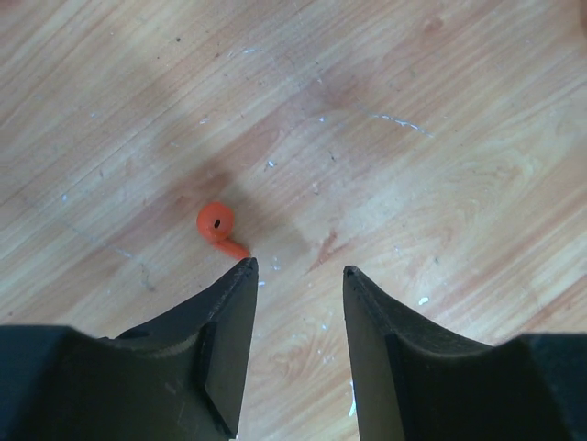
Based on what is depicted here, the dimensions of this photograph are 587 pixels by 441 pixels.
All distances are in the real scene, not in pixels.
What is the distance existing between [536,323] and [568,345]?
9.91 inches

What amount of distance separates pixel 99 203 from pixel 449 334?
0.450 feet

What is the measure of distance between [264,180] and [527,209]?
0.504 feet

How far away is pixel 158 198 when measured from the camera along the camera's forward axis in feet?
0.50

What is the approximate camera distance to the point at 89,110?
134mm

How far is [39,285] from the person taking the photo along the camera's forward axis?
150 mm

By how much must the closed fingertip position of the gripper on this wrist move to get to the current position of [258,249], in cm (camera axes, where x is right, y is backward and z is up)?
(-1.9, -2.1, 0.6)

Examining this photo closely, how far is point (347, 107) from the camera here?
0.16 meters

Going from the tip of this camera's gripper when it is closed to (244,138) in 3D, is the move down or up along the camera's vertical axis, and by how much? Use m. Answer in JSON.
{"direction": "up", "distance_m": 0.055}

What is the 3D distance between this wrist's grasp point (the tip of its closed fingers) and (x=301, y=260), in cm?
2.9

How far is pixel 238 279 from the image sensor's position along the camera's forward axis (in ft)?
0.38

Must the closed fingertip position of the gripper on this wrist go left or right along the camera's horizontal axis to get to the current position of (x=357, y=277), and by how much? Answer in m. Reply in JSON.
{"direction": "right", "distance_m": 0.020}

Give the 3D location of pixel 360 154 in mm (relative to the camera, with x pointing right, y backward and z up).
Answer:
(29, -167, 32)

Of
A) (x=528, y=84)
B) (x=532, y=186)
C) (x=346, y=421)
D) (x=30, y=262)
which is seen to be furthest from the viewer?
(x=346, y=421)

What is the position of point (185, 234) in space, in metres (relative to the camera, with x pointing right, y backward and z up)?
(-0.050, -0.159, -0.005)

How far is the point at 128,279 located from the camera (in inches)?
6.28

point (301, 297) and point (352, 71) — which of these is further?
point (301, 297)

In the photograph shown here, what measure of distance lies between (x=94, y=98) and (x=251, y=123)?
0.06 meters

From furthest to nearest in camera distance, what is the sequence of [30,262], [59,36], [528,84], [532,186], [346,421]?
[346,421]
[532,186]
[528,84]
[30,262]
[59,36]

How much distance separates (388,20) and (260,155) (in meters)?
0.08

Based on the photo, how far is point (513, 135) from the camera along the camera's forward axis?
18.5cm

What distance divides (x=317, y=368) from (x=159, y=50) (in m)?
0.17

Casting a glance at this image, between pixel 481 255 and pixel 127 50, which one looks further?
pixel 481 255

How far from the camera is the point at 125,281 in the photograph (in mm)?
159

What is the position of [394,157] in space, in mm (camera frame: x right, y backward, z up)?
(46, -172, 32)

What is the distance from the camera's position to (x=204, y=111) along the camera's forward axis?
0.14 m

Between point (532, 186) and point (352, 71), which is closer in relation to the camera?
point (352, 71)
